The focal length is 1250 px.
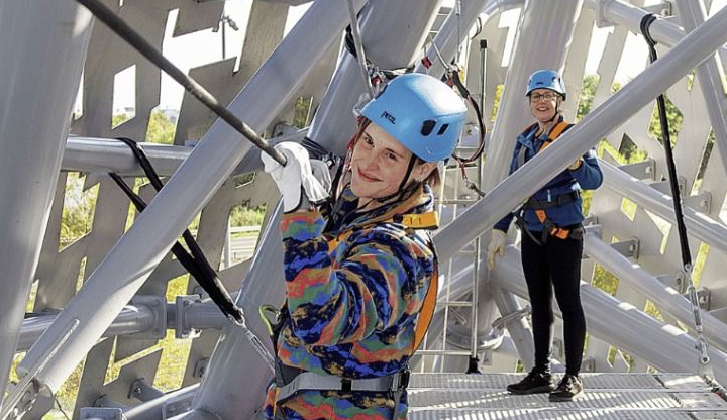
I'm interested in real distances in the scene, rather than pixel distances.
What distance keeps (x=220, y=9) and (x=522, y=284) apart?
311cm

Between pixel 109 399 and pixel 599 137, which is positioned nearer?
pixel 599 137

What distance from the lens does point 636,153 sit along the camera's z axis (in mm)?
20832

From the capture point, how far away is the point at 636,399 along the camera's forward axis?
246 inches

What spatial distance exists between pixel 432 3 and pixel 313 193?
10.7 ft

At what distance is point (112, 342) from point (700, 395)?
190 inches

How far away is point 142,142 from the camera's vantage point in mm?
8506

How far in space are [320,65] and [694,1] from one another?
394cm

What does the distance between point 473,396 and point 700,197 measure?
23.7 ft

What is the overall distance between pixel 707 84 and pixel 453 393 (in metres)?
2.32

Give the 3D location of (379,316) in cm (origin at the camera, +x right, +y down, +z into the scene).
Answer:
(4, 27, 312)

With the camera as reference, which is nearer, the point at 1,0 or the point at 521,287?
the point at 1,0

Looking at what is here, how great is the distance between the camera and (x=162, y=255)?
15.2 ft

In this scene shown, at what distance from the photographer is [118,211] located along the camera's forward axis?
30.0 feet

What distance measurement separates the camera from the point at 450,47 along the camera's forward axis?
7.10 m

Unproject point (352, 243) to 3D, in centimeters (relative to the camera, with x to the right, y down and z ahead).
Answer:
(-3, 9, 323)

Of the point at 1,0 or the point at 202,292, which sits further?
the point at 202,292

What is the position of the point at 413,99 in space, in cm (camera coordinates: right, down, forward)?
(14, -30, 342)

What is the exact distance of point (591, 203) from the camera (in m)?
15.1

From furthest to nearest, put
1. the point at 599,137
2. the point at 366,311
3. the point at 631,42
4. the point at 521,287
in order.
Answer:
the point at 631,42 → the point at 521,287 → the point at 599,137 → the point at 366,311

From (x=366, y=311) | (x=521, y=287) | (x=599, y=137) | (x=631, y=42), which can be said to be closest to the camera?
(x=366, y=311)

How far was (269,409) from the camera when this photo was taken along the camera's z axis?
3594 millimetres

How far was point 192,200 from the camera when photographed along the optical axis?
15.5 feet
